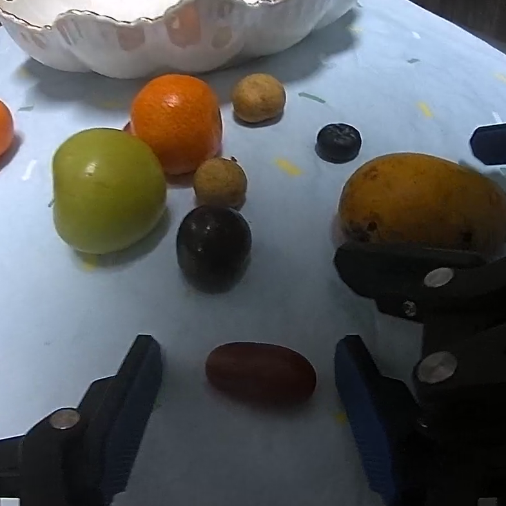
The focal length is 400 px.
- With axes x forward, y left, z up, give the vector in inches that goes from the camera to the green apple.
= [5.0, 1.9, 0.8]
